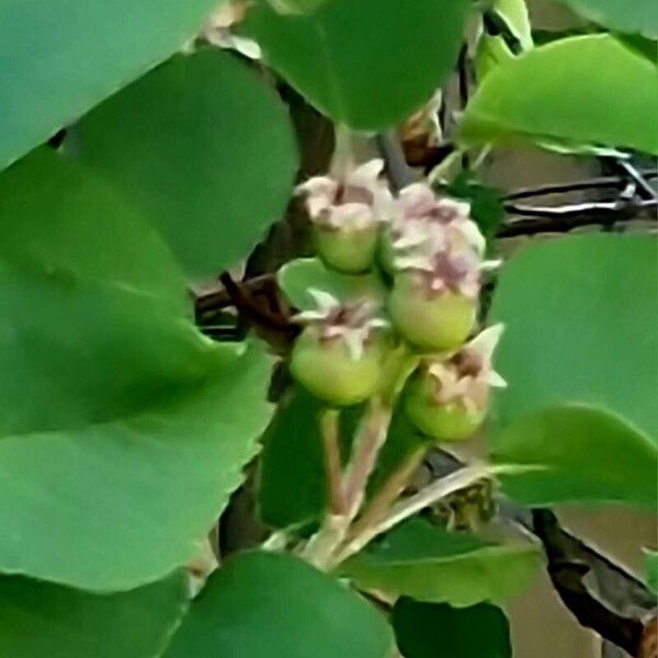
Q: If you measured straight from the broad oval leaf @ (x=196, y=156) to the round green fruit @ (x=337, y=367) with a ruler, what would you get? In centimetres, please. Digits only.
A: 2.5
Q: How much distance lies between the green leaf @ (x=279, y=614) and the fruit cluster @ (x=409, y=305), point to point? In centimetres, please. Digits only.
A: 2.7
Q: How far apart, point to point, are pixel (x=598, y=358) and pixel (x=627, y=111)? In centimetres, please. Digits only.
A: 2.2
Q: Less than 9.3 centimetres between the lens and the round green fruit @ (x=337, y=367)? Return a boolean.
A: false
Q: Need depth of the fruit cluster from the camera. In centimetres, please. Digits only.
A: 18.6
